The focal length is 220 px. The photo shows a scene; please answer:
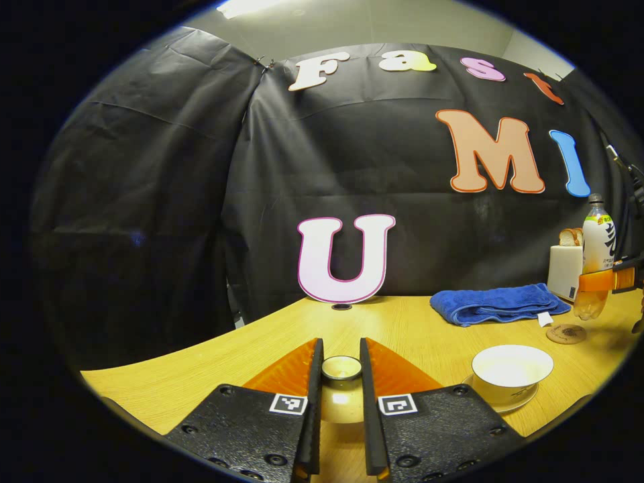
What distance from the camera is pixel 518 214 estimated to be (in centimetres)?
42.2

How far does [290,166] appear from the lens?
806 millimetres

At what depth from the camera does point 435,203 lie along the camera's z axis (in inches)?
21.82

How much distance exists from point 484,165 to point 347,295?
1.982 ft

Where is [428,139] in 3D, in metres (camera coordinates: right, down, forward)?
(0.326, -0.369, 0.544)

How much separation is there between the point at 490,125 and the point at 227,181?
1.088 m

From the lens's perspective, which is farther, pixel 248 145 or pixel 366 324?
pixel 248 145

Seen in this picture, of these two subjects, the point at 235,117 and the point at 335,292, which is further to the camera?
the point at 235,117

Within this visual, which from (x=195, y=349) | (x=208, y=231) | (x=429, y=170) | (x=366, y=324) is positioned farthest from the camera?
(x=208, y=231)

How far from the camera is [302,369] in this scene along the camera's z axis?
0.312 feet

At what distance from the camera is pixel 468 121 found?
0.468 meters

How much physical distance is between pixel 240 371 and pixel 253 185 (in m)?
0.800

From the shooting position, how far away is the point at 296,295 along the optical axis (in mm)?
768

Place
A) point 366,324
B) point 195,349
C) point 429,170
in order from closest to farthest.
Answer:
point 195,349
point 366,324
point 429,170

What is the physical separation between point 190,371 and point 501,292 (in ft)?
2.089

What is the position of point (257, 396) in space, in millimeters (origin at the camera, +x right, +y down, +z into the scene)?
(-29, 70, 62)

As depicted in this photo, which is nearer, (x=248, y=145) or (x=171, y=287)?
(x=171, y=287)

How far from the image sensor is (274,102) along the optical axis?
34.61 inches

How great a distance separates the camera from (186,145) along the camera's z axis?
678 mm

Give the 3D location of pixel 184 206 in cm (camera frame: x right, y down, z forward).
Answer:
(-53.9, -15.0, 70.2)

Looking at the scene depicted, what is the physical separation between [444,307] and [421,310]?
74 mm

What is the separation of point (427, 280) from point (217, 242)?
0.816 m

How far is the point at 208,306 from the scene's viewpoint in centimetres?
76.0
